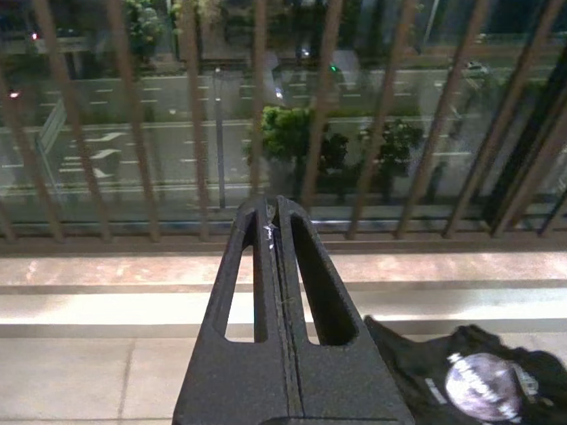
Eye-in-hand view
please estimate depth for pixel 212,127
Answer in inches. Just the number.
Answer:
36.4
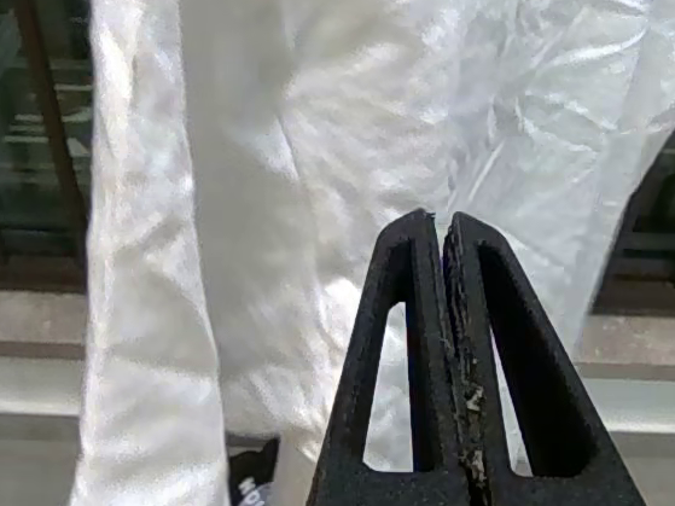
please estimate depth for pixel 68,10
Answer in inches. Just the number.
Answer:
34.9
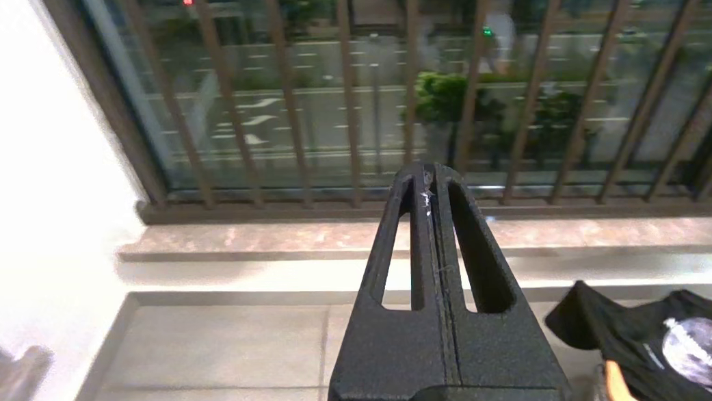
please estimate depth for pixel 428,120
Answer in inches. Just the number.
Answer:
38.1
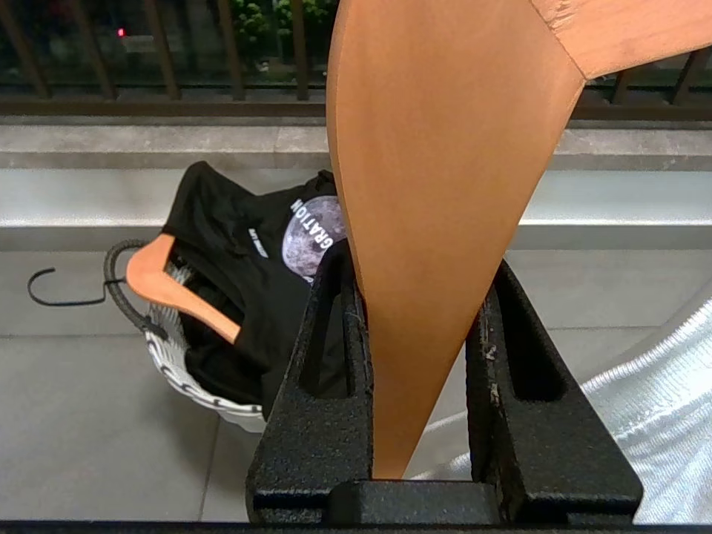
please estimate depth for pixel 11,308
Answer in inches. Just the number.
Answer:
39.3
